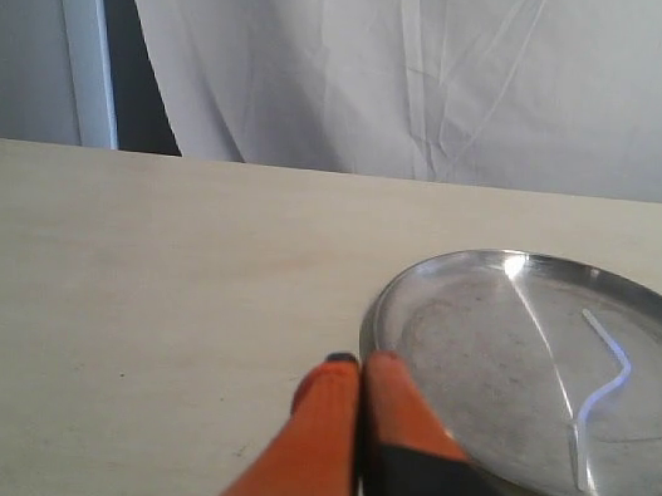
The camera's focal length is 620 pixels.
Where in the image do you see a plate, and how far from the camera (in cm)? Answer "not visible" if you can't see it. column 460, row 337, 44 centimeters
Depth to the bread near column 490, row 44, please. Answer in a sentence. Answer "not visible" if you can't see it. not visible
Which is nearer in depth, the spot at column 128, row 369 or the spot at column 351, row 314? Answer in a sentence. The spot at column 128, row 369 is nearer the lens.
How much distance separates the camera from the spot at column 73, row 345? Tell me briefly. 41 centimeters or so.
